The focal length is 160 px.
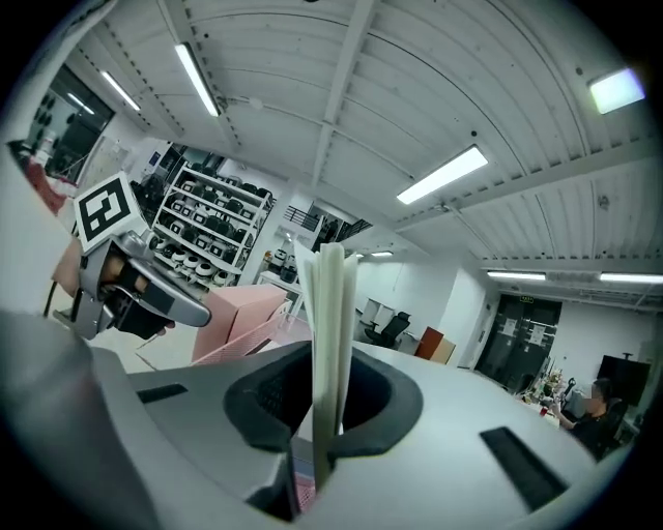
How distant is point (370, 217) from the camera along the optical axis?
3.282 meters

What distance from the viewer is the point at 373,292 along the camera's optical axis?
5.005 m

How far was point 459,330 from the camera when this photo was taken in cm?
262.3

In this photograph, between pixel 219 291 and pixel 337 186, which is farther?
pixel 337 186

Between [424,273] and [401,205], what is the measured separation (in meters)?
1.808

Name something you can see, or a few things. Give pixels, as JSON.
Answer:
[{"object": "notebook", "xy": [328, 331]}]

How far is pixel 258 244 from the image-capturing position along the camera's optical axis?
2.932 metres

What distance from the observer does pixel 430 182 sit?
1372 mm

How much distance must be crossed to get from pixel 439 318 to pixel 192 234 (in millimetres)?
5031

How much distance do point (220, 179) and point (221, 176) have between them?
0.231 feet

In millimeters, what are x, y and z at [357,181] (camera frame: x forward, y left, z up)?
(2600, -510, 1454)

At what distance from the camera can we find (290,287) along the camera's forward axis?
244.2 cm

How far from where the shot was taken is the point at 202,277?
2433mm

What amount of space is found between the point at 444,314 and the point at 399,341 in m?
1.037

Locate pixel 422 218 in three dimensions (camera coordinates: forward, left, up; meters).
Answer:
(2.507, -1.659, 0.781)

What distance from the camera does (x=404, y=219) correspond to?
3.076m

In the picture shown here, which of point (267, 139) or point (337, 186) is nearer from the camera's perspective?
point (267, 139)
